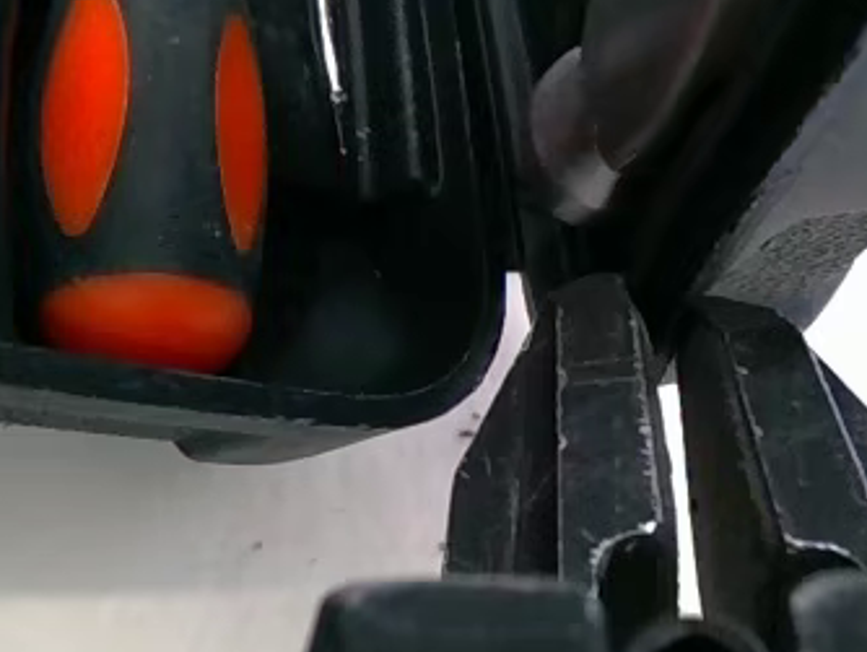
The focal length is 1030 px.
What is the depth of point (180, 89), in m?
0.116
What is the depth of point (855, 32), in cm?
7.3
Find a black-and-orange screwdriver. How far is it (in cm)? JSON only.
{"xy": [146, 133], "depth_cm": 11.2}
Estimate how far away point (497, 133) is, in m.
0.145
